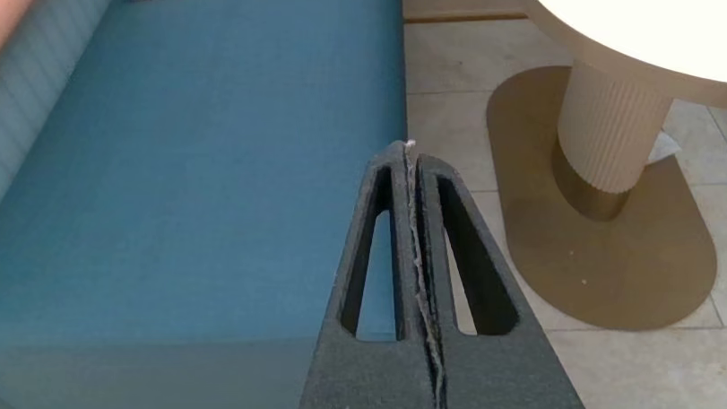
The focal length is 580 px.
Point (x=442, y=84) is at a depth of 58.4 inches.
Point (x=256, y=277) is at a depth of 24.6 inches.
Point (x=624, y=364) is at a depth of 40.1 inches.
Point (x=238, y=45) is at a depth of 35.0 inches.
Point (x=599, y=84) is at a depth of 39.4 inches.
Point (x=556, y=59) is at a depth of 59.5 inches.
